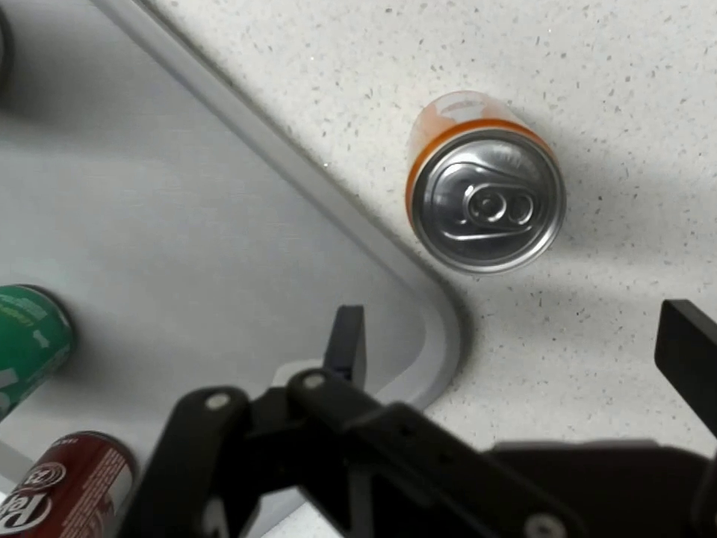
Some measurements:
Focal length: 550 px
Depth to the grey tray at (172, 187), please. Estimated at 30.0 cm.
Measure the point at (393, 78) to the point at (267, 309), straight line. Just about 14.9 cm.
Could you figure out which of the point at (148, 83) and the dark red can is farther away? I'd go with the dark red can.
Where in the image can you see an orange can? (487, 205)
